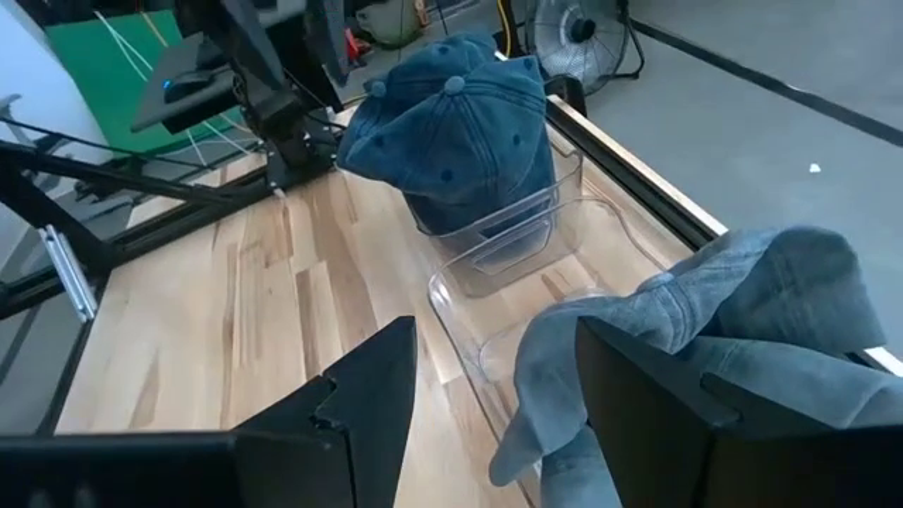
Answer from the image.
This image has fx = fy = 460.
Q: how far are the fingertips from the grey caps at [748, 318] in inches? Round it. about 8 inches
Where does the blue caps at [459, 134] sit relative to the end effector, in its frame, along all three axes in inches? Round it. left 0 inches, up 1 inch and forward 11 inches
